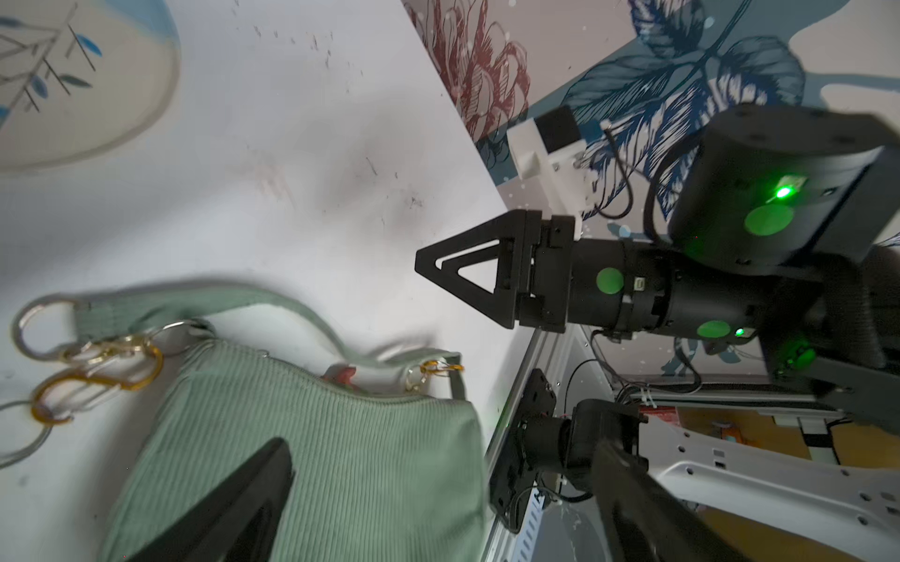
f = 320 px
Input: How deep is the strap relative to the fingertips, in the gripper's pointing direction?
a: 18.5 cm
b: 35.1 cm
c: 9.7 cm
d: 66.6 cm
Output: c
Input: The strap right of the gripper?
a: Yes
b: No
Output: b
